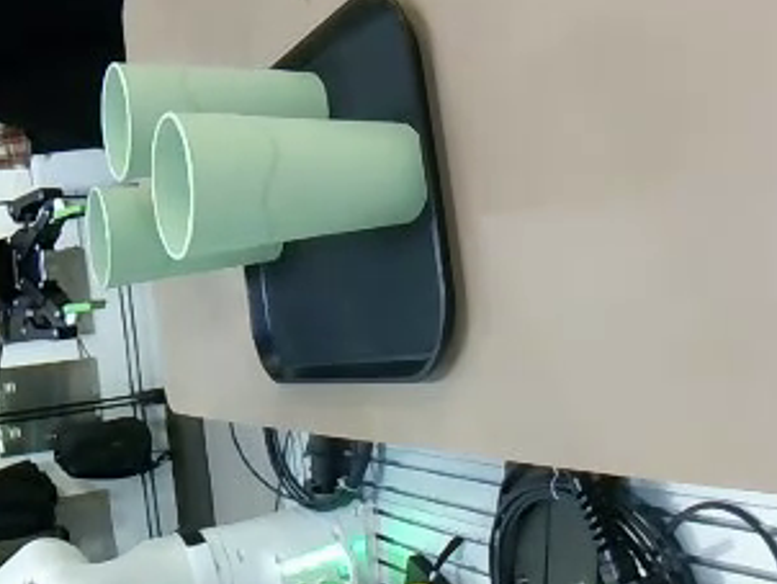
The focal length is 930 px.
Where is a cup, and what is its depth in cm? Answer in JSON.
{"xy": [243, 183], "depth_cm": 51.4}
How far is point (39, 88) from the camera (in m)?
1.922
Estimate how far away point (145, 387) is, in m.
4.542
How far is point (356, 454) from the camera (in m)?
1.038
